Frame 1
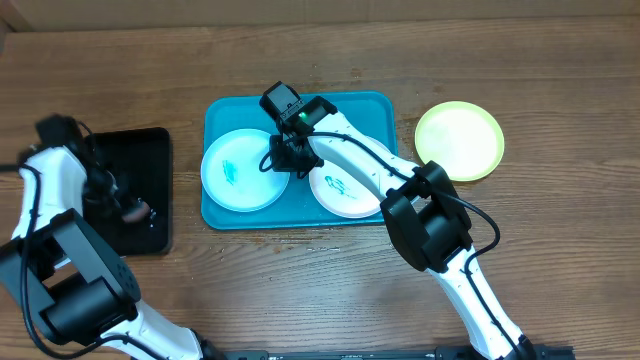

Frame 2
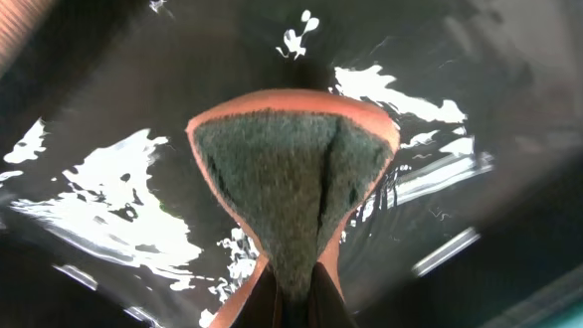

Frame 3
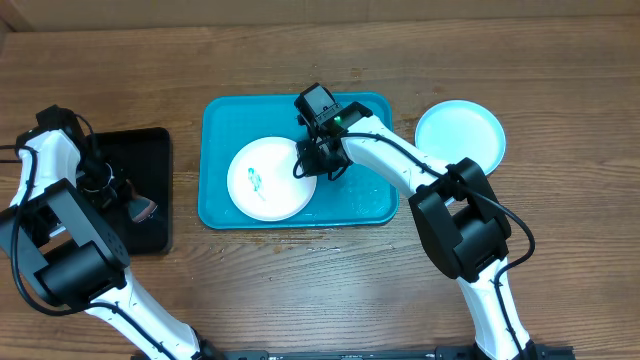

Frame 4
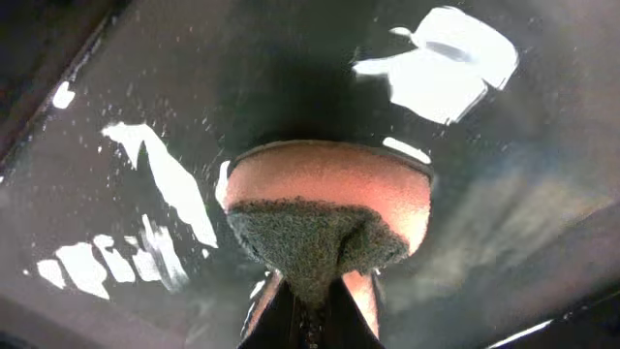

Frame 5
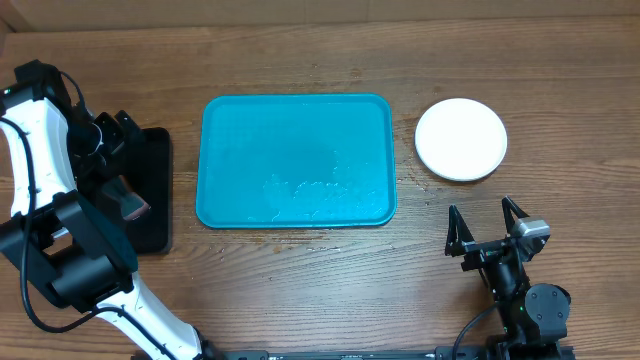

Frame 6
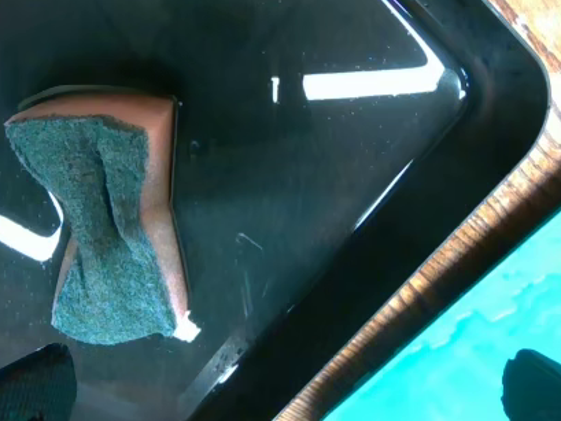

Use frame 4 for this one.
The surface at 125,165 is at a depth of 9.3 cm.
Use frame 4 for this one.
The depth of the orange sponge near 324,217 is 7.7 cm.
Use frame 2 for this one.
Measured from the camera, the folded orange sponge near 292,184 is 8.2 cm away.
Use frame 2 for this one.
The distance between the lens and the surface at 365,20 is 12.0 cm.
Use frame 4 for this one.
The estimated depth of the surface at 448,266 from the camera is 11.1 cm.
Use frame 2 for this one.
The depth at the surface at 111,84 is 12.7 cm.
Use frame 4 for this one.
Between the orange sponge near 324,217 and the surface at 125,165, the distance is 6.2 cm.
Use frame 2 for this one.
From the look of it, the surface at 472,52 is 12.4 cm from the camera.
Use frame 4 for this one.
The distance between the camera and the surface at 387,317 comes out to 12.3 cm.
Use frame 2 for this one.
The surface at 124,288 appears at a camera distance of 16.4 cm.
